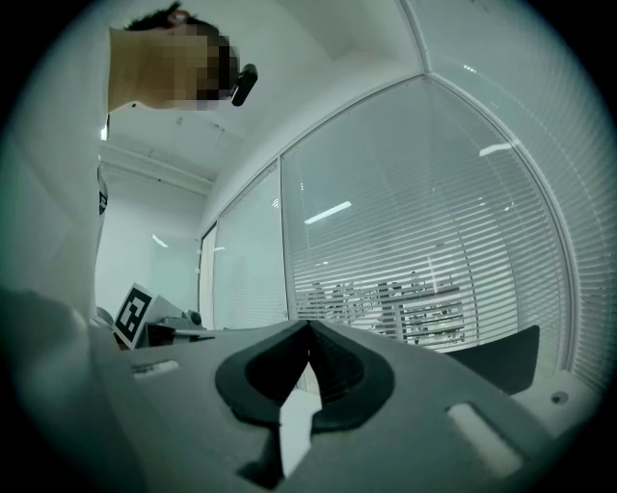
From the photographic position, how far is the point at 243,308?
947mm

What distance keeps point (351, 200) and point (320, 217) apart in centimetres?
16.3

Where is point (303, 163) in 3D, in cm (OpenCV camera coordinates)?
(-3.6, -52.8, 83.9)

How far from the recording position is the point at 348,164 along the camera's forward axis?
0.635 meters

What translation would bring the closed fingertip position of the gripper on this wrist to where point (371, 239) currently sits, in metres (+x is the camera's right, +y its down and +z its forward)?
(0.240, -0.083, 0.411)

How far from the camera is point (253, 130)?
157.0cm

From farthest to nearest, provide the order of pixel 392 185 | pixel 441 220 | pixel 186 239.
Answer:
pixel 186 239
pixel 392 185
pixel 441 220

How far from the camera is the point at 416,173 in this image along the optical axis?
1.434ft

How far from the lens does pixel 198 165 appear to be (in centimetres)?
191.9

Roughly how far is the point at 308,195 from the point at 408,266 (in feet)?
1.878

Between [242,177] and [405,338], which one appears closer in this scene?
[405,338]

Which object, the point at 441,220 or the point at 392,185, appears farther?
the point at 392,185

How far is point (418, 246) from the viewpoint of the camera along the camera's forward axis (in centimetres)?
41.1

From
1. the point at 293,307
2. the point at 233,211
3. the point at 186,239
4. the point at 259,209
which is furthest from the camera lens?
the point at 186,239

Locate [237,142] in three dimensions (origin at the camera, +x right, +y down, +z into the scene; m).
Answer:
(-1.088, -1.598, 1.819)

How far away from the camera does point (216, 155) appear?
1.891 meters

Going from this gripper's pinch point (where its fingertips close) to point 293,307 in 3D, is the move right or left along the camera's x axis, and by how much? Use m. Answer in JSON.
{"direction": "left", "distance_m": 0.068}

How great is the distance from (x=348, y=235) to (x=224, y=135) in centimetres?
240.4

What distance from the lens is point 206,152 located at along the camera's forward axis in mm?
1797

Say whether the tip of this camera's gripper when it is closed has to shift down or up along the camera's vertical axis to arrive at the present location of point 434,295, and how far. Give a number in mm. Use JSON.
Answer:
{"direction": "down", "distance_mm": 94}

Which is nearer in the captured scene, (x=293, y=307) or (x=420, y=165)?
(x=420, y=165)

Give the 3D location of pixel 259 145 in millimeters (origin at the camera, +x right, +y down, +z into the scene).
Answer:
(-511, -1059, 1298)

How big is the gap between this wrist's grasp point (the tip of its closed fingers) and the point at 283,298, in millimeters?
670

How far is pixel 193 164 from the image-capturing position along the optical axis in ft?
6.152

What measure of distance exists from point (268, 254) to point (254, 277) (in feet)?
0.672

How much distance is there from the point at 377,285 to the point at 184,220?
2.854 metres

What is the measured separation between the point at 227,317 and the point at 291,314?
786mm
